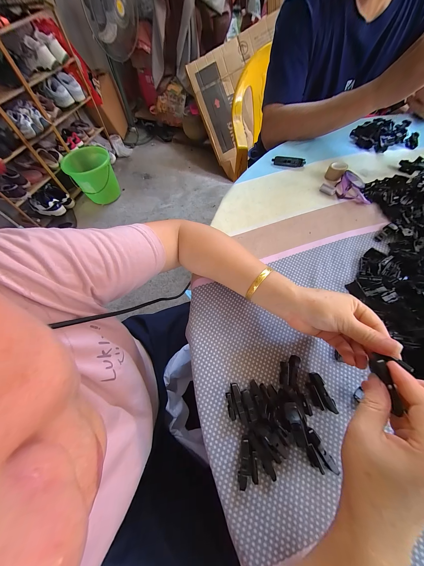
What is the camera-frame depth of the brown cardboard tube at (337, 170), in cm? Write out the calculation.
Opposite edges: (342, 162), (328, 181)
True size across the view: about 5.2 cm
Apparent size = sqrt((342 - 328)^2 + (181 - 162)^2) = 24 px
Focal length: about 190 px
Depth = focal length * true size / apparent size = 190 * 5.2 / 24 = 41.2 cm
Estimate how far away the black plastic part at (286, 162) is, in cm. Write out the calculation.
Opposite edges: (271, 160), (305, 163)
True size across the view: about 8.0 cm
Apparent size = sqrt((305 - 271)^2 + (163 - 160)^2) = 34 px
Depth = focal length * true size / apparent size = 190 * 8.0 / 34 = 44.7 cm
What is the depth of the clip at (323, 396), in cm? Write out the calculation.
Opposite edges: (311, 372), (334, 414)
True size across the view: about 5.9 cm
Apparent size = sqrt((334 - 311)^2 + (414 - 372)^2) = 48 px
Depth = focal length * true size / apparent size = 190 * 5.9 / 48 = 23.4 cm
